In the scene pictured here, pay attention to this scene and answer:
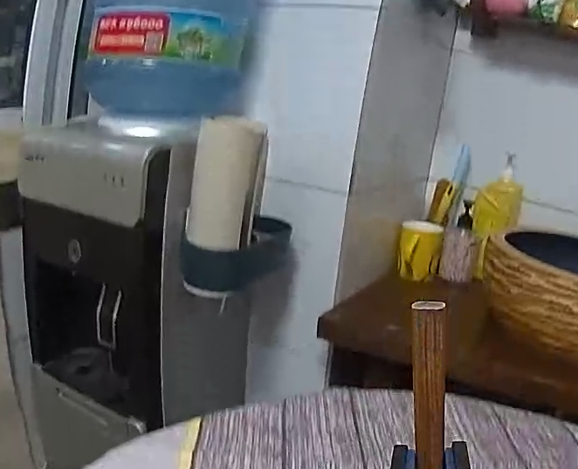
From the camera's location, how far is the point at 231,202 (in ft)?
2.271

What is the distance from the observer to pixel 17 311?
2.846ft

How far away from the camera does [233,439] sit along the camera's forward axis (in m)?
0.482

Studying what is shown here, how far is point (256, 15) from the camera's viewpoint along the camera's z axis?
0.858 metres

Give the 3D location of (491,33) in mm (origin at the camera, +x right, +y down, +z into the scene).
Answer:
(399, -441, 1022)

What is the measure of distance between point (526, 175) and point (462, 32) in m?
0.346

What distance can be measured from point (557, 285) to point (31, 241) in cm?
80.9

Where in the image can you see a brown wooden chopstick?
[430, 437]

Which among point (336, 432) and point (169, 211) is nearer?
point (336, 432)

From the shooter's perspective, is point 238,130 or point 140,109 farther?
point 140,109

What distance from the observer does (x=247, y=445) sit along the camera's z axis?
476 millimetres

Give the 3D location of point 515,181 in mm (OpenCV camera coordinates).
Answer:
(466, -121, 1050)

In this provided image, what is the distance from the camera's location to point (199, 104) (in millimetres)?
789

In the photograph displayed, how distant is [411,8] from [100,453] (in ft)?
2.962

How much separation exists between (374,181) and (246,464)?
22.35 inches

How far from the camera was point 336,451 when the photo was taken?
1.560 feet

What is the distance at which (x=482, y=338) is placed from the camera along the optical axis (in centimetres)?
76.2
